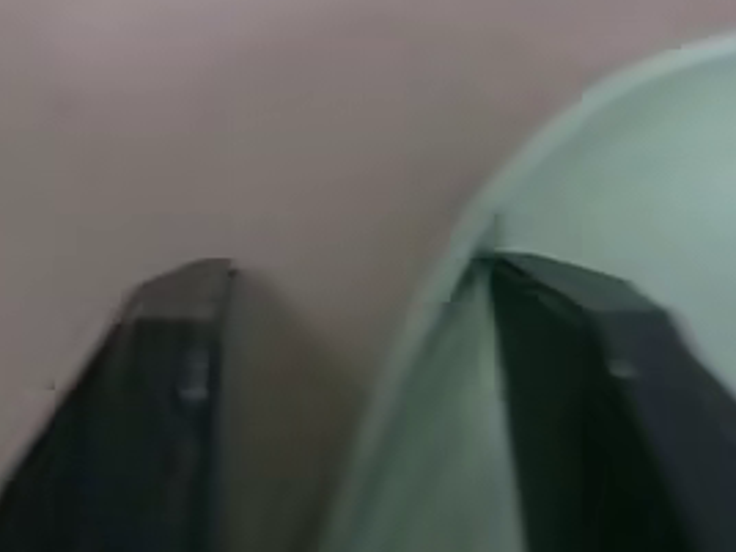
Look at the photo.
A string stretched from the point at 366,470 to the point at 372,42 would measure 5.5 cm.
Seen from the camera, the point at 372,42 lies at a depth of 12.7 cm.
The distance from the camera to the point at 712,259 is 12.5 cm.
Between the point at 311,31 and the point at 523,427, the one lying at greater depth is the point at 311,31.
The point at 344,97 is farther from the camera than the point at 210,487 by 5.3 cm.
